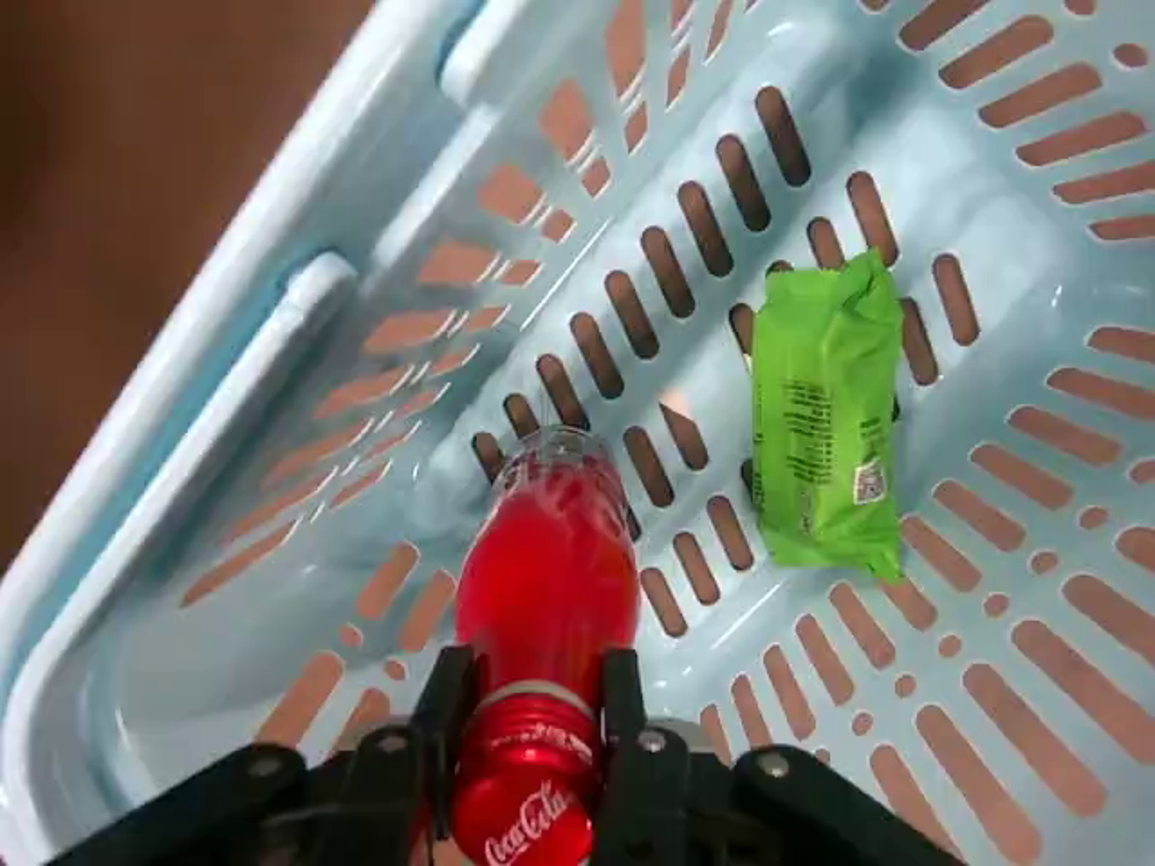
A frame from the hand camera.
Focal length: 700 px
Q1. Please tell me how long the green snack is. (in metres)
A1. 0.114 meters

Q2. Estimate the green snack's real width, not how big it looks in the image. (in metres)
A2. 0.050 meters

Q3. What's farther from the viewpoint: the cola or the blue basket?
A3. The cola

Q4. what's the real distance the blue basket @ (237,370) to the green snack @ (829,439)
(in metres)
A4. 0.191 meters

